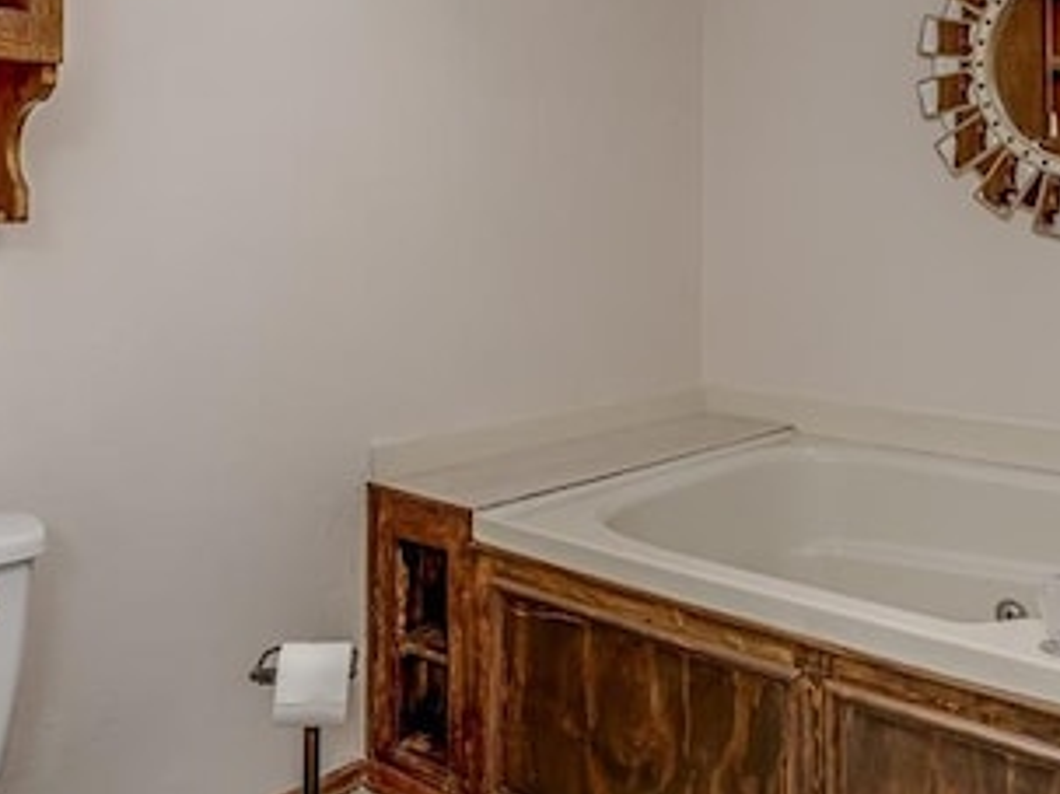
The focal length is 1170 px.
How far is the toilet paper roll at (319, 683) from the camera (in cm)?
189.8
